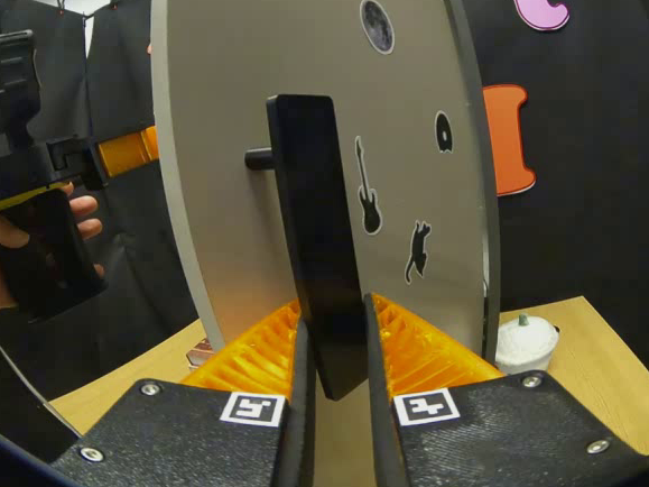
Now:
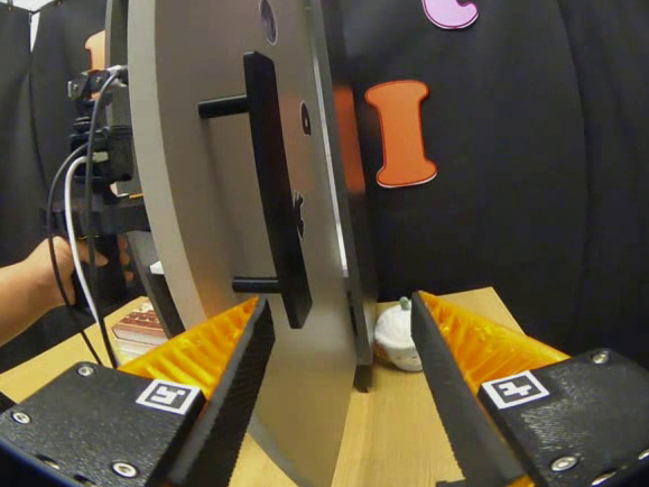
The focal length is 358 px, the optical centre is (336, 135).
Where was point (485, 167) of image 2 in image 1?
[583, 174]
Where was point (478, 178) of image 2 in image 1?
[576, 186]
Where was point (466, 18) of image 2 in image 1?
[559, 19]
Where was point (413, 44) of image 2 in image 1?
[509, 46]
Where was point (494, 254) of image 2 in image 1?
[589, 261]
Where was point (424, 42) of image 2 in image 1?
[520, 44]
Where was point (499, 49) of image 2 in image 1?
[591, 52]
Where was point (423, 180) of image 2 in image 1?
[523, 188]
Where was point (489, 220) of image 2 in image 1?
[585, 228]
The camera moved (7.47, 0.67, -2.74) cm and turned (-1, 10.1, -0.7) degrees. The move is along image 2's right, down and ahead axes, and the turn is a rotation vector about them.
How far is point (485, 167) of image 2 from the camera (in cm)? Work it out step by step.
Match in image 1: (583, 174)
Lens distortion: too large to triangulate
Depth ~ 72.2 cm
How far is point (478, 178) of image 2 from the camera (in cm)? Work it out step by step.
Match in image 1: (576, 186)
Lens distortion: too large to triangulate
Depth ~ 72.5 cm
